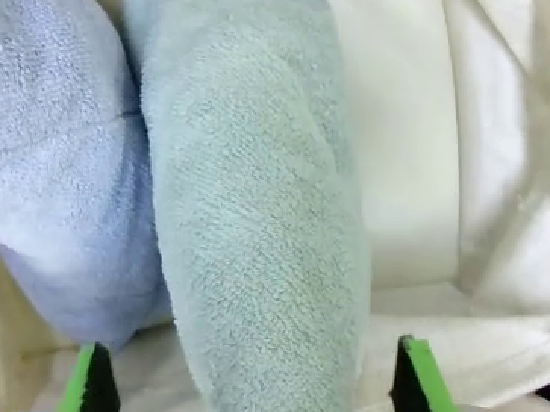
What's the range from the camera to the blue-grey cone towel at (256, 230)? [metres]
0.146 metres
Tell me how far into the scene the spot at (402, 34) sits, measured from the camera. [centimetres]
27.2 centimetres
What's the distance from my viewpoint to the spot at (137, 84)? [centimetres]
20.7 centimetres
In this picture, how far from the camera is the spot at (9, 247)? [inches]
7.6 inches
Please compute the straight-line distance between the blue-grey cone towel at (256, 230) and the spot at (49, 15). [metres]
0.090 metres
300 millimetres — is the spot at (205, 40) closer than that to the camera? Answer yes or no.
Yes
